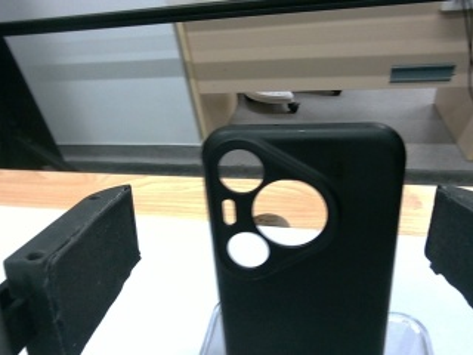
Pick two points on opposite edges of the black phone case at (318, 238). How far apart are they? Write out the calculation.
Physical size: about 7.3 cm
Edges: (212, 238), (395, 238)
Size in the image = 395 - 212 = 183 px
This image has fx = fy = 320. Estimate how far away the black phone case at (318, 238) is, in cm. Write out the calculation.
Distance from the camera = focal length * physical size / size in the image = 320 * 7.3 / 183 = 12.8 cm
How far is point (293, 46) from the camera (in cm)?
121.0
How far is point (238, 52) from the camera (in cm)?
126.8
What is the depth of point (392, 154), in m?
0.112
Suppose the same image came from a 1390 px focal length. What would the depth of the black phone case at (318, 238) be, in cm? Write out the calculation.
Distance from the camera = focal length * physical size / size in the image = 1390 * 7.3 / 183 = 55.4 cm
